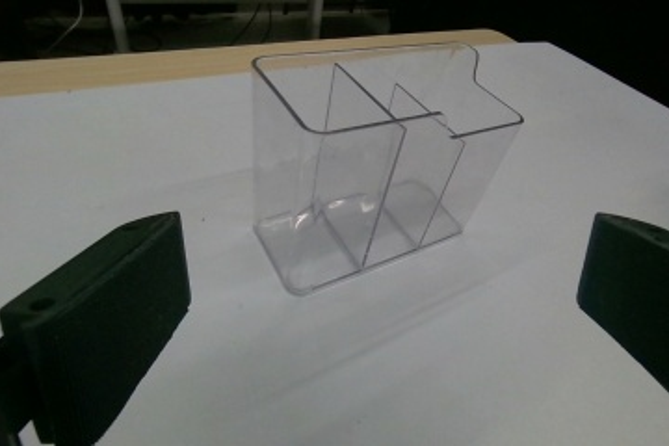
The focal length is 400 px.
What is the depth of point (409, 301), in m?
0.221
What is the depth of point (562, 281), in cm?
25.1
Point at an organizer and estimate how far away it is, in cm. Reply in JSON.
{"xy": [381, 129], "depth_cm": 15.4}
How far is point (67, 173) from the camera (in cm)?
24.2
